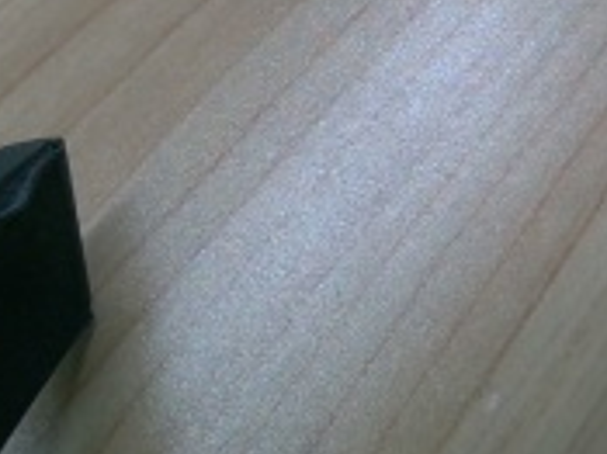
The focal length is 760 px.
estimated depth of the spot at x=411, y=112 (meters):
0.11
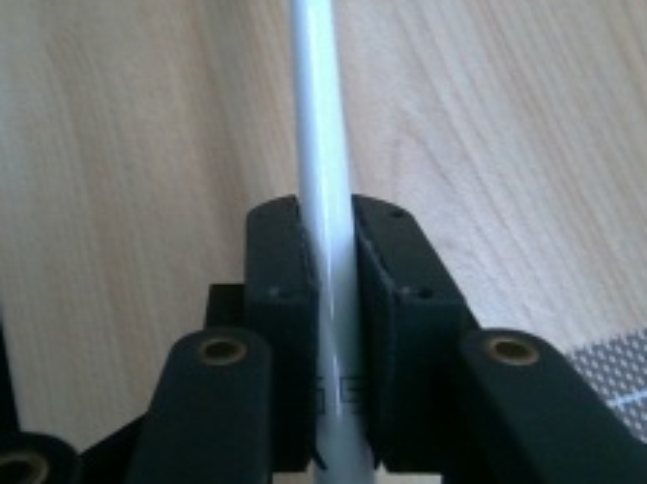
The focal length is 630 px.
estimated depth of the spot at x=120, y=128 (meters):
0.14
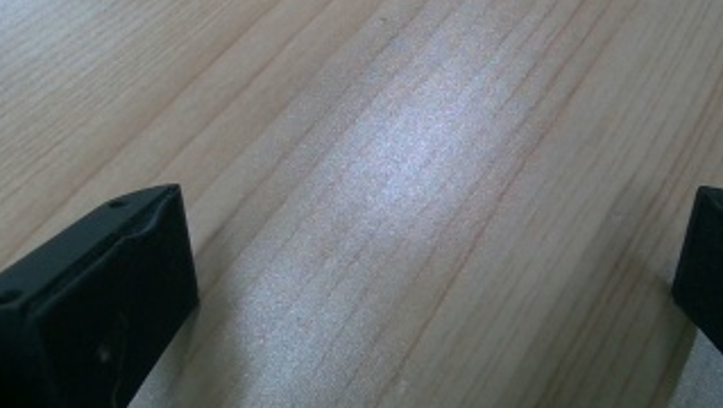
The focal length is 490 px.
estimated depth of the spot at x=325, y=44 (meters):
0.12
